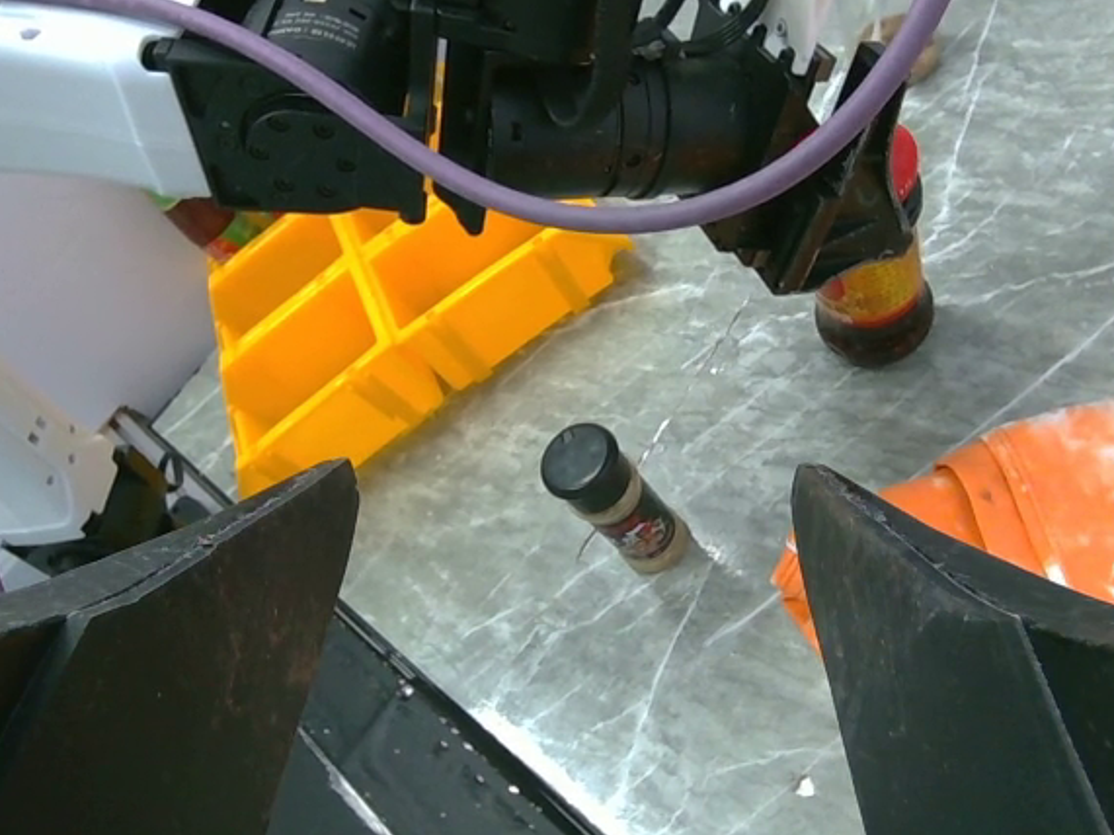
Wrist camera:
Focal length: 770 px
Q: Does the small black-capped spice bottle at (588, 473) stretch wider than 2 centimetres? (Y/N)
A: Y
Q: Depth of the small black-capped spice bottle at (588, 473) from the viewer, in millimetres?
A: around 361 millimetres
